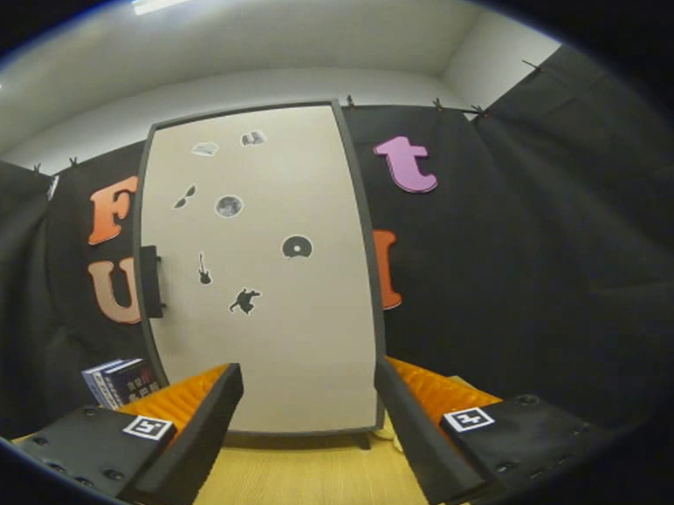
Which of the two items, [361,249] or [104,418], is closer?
[104,418]

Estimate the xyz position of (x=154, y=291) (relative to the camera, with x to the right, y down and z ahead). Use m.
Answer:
(-0.273, 0.065, 0.363)

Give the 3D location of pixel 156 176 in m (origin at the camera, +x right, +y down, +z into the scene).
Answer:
(-0.300, -0.155, 0.402)

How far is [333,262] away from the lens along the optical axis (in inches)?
15.74

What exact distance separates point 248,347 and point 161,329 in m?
0.14

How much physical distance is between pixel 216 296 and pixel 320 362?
0.19 m

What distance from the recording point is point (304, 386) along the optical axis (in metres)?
0.37

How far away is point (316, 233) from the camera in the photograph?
0.41m

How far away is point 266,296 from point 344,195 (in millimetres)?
202

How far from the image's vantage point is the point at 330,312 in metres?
0.39

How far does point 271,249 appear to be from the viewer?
396 millimetres

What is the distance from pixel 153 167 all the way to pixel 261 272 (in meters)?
0.29

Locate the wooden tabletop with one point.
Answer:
[297, 483]

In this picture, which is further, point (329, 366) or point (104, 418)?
point (329, 366)

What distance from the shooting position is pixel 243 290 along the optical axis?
384 mm

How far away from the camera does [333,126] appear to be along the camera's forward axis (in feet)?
1.44

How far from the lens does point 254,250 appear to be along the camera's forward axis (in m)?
0.40
